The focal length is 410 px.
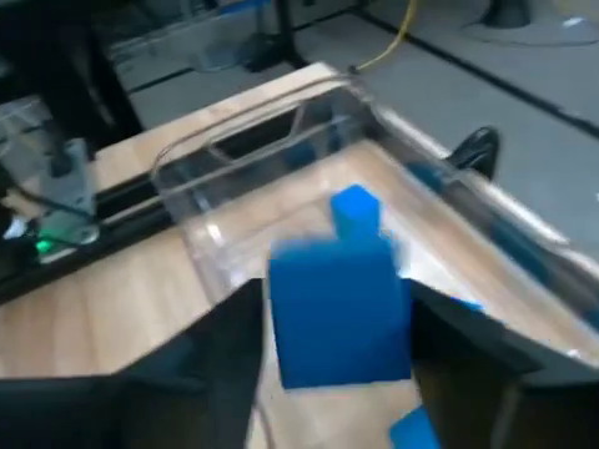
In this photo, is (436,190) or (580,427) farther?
(436,190)

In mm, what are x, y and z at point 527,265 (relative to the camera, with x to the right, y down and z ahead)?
(165, 29, 293)

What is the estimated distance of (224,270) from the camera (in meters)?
0.34

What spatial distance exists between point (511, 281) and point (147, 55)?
3082mm

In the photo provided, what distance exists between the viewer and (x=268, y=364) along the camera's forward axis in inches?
10.93

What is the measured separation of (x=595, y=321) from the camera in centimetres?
25.7

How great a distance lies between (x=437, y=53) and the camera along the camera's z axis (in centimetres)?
226.6

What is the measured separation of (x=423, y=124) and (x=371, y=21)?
1.25 m

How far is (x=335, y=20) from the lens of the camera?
2.82m

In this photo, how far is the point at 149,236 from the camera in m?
0.38

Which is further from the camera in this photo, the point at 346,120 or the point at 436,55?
the point at 436,55

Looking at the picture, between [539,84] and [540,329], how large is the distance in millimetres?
2054

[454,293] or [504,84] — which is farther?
[504,84]

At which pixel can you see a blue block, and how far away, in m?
(337, 311), 0.089 m

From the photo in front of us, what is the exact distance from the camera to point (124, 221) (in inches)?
15.05

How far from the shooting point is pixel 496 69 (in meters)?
2.06

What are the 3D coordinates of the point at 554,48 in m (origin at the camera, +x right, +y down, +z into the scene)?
(1.334, -0.923, 2.104)

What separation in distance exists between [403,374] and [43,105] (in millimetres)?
749
